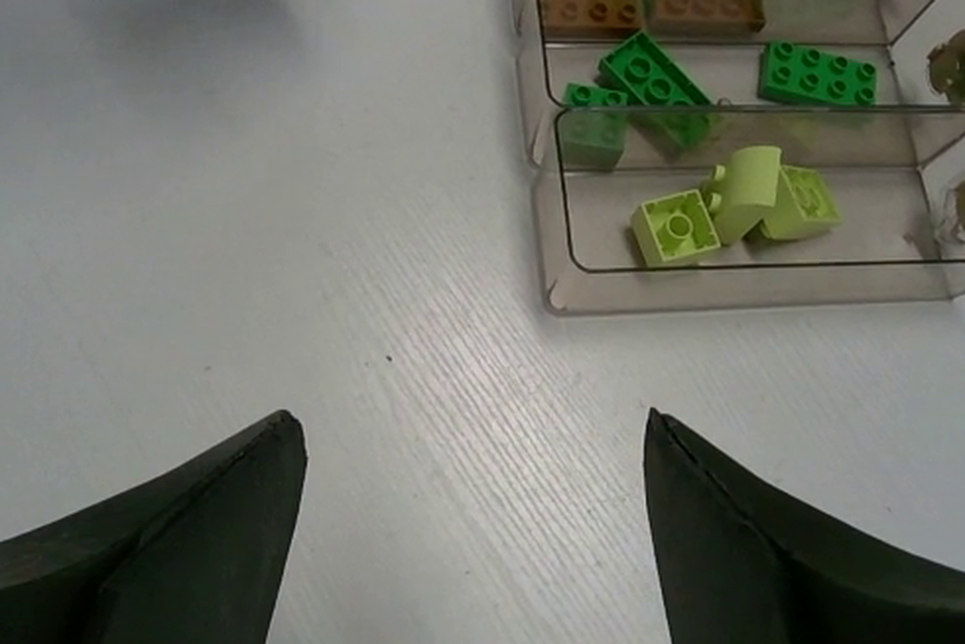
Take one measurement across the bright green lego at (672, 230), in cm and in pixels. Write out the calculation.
True size ~ 3.8 cm
Endpoints: (638, 244), (710, 217)
Size in the image = sqrt((710 - 638)**2 + (244 - 217)**2) = 77 px
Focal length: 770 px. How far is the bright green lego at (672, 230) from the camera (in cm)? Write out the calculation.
Distance = focal length * true size / size in the image = 770 * 3.8 / 77 = 38.0 cm
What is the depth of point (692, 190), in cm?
38.2
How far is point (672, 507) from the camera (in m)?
0.13
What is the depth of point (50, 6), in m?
0.39
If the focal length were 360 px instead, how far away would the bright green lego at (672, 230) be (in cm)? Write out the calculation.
Distance = focal length * true size / size in the image = 360 * 3.8 / 77 = 17.8 cm
